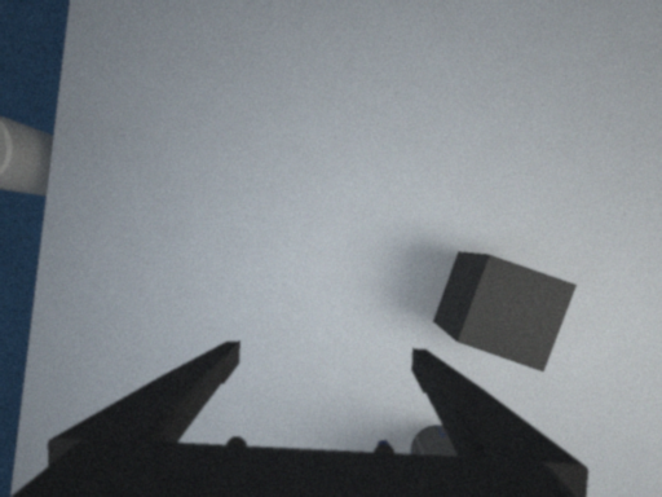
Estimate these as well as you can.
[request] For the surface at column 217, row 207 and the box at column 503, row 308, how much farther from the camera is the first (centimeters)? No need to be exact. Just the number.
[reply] 8
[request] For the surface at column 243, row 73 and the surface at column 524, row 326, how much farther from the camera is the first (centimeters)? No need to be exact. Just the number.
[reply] 7
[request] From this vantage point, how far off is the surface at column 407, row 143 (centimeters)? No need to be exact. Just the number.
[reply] 37
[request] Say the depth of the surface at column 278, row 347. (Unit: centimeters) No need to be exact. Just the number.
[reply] 38
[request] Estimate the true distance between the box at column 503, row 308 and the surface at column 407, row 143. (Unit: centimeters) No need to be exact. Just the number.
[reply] 21
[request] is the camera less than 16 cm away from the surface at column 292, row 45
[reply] No
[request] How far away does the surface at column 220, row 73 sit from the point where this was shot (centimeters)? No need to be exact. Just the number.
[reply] 37
